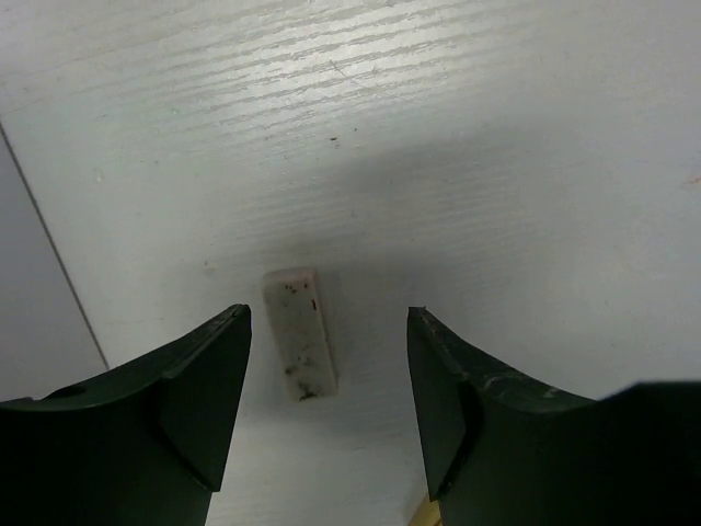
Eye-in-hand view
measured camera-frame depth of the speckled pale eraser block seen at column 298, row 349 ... 17.0 cm.
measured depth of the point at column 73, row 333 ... 17.3 cm.
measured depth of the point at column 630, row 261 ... 16.2 cm.
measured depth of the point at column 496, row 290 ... 16.9 cm.
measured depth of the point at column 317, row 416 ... 19.1 cm.
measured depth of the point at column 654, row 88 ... 14.4 cm.
